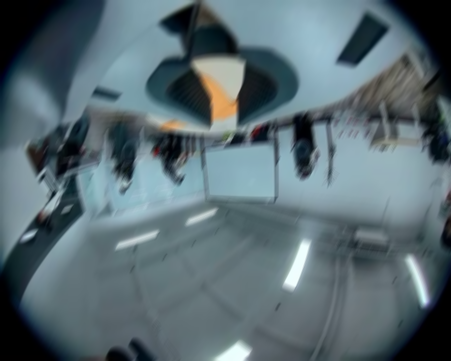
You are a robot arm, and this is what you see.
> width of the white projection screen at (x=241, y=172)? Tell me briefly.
Around 1.18 m across.
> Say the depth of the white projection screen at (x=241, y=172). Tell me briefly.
Depth: 1.66 m.
